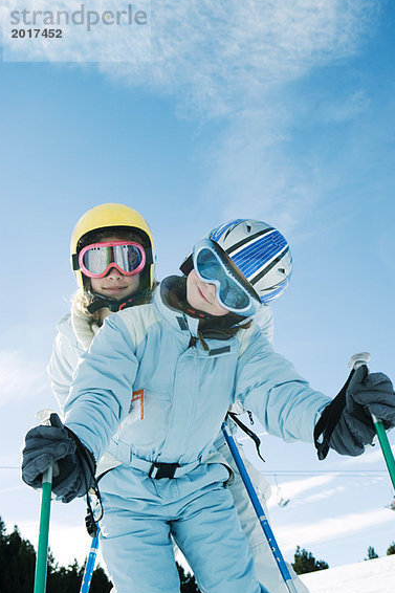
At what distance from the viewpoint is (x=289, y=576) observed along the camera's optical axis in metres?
4.10

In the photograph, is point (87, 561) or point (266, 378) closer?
point (266, 378)

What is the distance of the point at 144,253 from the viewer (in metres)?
4.73

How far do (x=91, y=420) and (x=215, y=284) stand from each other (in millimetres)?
1100

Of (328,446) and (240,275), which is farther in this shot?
(240,275)

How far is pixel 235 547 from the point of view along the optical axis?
303 cm

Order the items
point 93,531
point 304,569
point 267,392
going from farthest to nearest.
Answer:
1. point 304,569
2. point 267,392
3. point 93,531

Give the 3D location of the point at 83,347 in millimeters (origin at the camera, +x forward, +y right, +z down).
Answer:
(4158, -805, 358)

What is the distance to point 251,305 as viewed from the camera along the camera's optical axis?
10.6ft

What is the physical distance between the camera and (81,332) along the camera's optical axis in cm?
407

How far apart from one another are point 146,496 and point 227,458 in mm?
1581

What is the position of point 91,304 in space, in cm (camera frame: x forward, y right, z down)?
(428, -77, 6)

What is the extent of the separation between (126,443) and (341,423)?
1.27 meters

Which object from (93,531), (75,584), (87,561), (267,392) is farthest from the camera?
(75,584)

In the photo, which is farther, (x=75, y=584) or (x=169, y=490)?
(x=75, y=584)

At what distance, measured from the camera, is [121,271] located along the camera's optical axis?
4.48m

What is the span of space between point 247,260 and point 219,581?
1801mm

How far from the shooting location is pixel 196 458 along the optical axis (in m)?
3.27

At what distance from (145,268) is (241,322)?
60.3 inches

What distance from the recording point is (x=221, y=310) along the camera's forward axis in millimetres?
3239

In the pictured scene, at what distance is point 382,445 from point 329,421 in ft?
0.91

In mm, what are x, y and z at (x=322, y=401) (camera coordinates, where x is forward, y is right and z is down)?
(2687, 570, 482)

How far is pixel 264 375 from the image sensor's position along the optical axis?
3.18m
